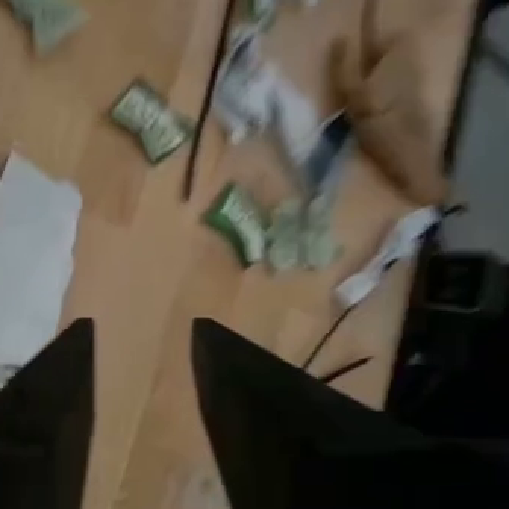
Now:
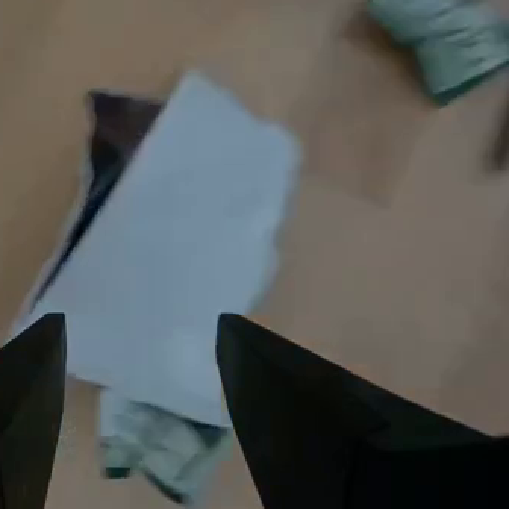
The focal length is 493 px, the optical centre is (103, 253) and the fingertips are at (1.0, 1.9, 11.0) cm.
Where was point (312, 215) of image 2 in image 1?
[91, 236]
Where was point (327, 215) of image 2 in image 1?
[99, 235]
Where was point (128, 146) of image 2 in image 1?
out of view
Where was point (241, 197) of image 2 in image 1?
[51, 230]
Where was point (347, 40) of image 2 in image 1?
[101, 129]
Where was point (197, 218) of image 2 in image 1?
[26, 247]
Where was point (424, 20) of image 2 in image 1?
[142, 117]
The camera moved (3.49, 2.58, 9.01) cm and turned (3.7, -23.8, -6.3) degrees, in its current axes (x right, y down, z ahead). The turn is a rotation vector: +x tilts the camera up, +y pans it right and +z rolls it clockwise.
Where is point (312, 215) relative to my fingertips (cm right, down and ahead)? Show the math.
Same point in image 1: (91, 236)
Lens distortion: small
Without the rotation = (91, 236) rotated by (-3.7, 23.8, 6.3) degrees = (306, 279)
Parallax in y = 279 - 215 = 64 px
Pixels from centre = 279 - 253 = 26 px
Depth = (focal length * move down - pixels from centre * move ahead) / parallax = (493 * 2.58 - 26 * 9.01) / 64 = (1271.94 - 234.26) / 64 = 1037.68 / 64 = 16.2 cm
Right of the camera = (x - centre x) * depth / focal length = (312 - 103) * 16.2 / 493 = 6.9 cm
Down from the camera = (y - centre y) * depth / focal length = (215 - 253) * 16.2 / 493 = -1.2 cm
From the fingertips = (right, down, depth) - fingertips = (6.9, -1.2, 16.2) - (1.0, 1.9, 11.0) = (5.9, -3.1, 5.2) cm
Is that point where the fingertips would close? no
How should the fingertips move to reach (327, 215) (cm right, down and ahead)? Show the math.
Same point in image 1: (99, 235)
Lens distortion: small
Without the rotation = (99, 235) rotated by (-3.7, 23.8, 6.3) degrees = (316, 279)
Parallax in y = 279 - 215 = 64 px
Pixels from centre = 279 - 253 = 26 px
Depth = (focal length * move down - pixels from centre * move ahead) / parallax = (493 * 2.58 - 26 * 9.01) / 64 = (1271.94 - 234.26) / 64 = 1037.68 / 64 = 16.2 cm
Right of the camera = (x - centre x) * depth / focal length = (327 - 103) * 16.2 / 493 = 7.4 cm
Down from the camera = (y - centre y) * depth / focal length = (215 - 253) * 16.2 / 493 = -1.2 cm
From the fingertips = (right, down, depth) - fingertips = (7.4, -1.2, 16.2) - (1.0, 1.9, 11.0) = (6.4, -3.1, 5.2) cm
Is that point where the fingertips would close? no
